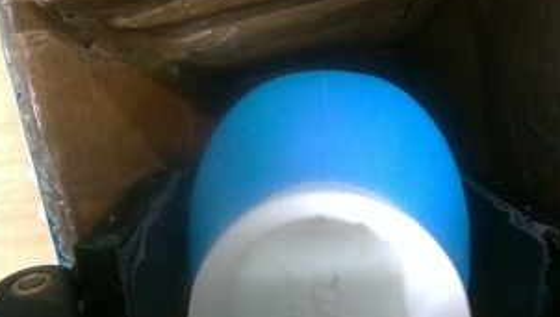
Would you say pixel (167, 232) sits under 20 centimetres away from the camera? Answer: yes
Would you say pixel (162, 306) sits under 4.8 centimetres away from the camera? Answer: no
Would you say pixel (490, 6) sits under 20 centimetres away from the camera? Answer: yes
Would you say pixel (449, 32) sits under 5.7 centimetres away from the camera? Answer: no
